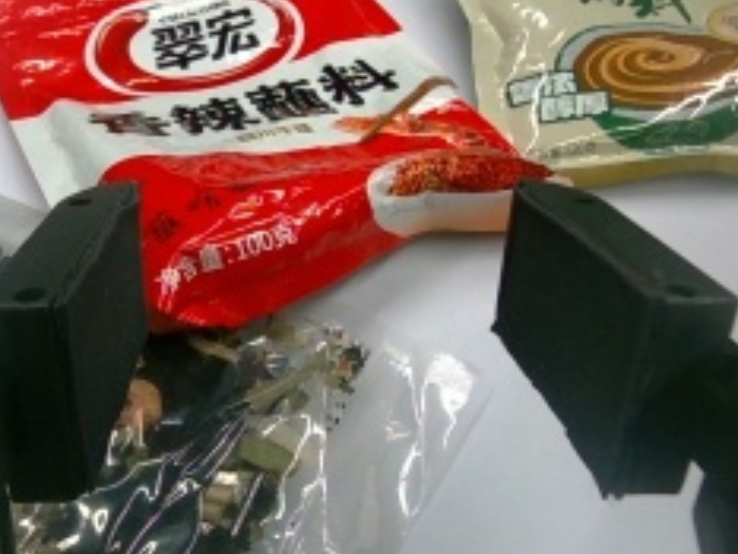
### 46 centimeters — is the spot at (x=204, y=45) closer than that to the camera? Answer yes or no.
yes

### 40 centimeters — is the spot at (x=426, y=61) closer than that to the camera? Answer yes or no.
yes

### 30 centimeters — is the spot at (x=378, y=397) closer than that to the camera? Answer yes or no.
yes

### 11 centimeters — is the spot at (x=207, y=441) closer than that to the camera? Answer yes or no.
no

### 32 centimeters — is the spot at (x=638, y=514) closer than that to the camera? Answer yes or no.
yes

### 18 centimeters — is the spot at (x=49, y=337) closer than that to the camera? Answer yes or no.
yes

